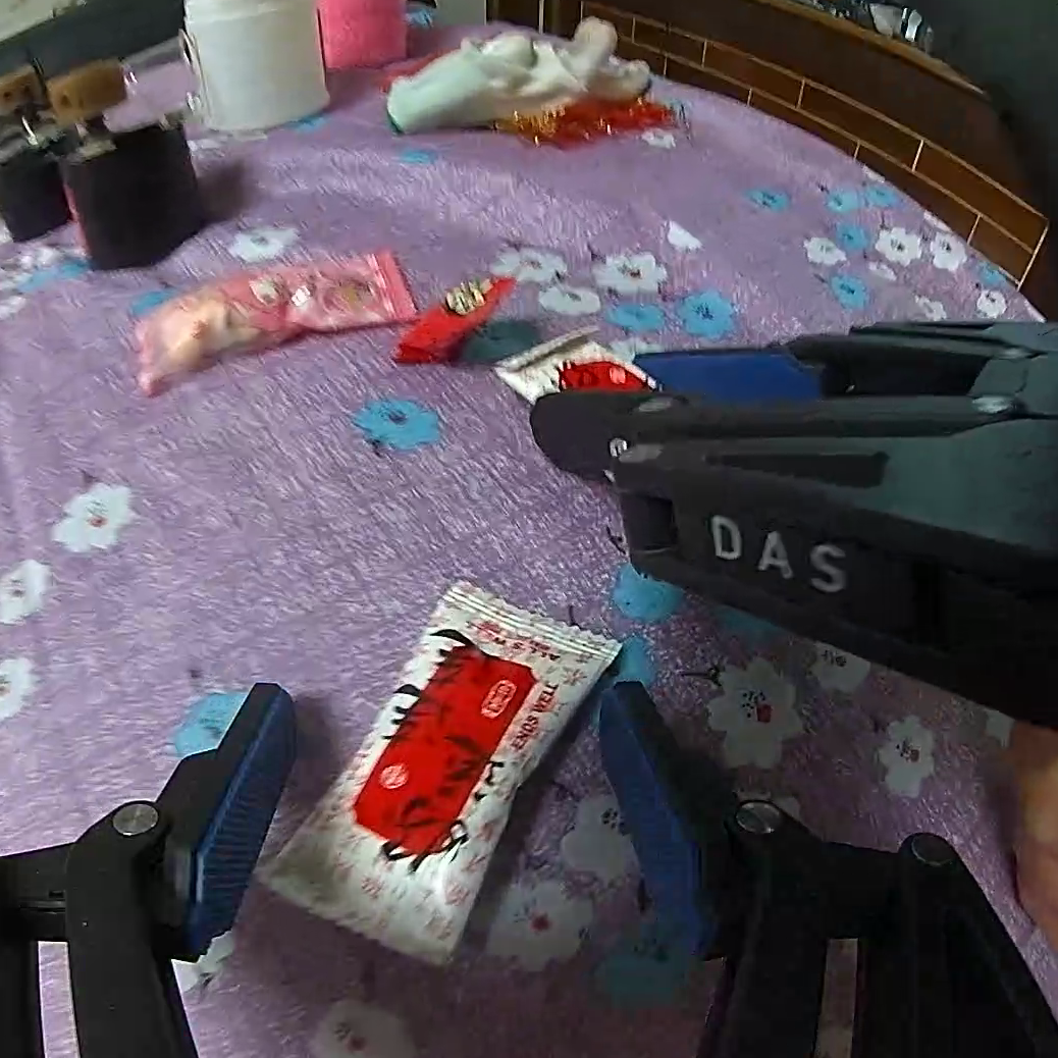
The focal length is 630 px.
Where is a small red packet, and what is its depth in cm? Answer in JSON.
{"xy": [468, 306], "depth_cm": 16.9}
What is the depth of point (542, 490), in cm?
15.5
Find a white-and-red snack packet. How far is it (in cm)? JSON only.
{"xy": [394, 853], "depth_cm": 9.7}
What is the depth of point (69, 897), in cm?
5.7
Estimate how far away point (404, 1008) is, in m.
0.09
